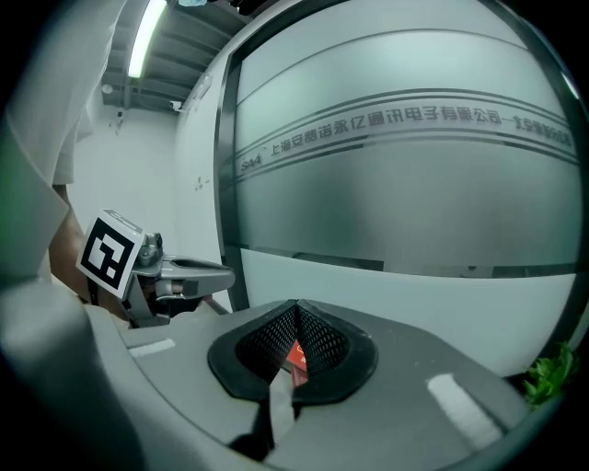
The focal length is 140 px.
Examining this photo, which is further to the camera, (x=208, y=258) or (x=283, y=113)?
(x=208, y=258)

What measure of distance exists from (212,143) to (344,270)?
131.1 cm

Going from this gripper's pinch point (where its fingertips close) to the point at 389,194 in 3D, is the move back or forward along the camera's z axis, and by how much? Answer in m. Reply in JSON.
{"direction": "forward", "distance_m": 0.302}

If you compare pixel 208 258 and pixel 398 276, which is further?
pixel 208 258

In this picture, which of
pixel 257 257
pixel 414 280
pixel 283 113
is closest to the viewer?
pixel 414 280

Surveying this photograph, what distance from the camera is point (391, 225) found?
0.420 meters

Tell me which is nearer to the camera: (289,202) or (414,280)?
(414,280)

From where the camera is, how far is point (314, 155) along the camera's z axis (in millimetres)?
540

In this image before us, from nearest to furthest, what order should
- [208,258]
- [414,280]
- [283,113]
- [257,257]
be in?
[414,280], [283,113], [257,257], [208,258]

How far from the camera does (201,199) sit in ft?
3.714

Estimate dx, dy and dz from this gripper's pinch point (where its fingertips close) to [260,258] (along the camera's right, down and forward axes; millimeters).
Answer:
(-200, 108, 715)

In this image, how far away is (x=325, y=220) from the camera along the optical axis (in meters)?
0.558

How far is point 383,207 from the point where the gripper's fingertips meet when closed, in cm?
46.7

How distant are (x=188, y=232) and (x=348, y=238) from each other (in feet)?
6.218

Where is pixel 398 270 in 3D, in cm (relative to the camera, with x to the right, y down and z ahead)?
(37.0, 14.1, 42.1)

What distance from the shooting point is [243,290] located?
96.9cm

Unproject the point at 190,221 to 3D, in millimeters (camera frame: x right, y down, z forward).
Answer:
(-1223, -123, 1406)

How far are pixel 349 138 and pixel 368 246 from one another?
414 millimetres

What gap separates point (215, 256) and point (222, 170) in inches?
27.19

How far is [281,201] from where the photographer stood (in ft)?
2.209

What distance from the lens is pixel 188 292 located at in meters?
0.126

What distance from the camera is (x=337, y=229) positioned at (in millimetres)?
535

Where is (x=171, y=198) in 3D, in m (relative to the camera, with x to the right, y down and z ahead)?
(-2.444, -0.664, 2.173)

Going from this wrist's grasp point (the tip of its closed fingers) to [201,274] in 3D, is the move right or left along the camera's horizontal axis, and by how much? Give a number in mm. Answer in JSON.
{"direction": "left", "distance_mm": 104}

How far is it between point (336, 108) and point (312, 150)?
211mm

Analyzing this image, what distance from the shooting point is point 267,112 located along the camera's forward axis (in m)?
0.645

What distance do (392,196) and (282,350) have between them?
51.0cm
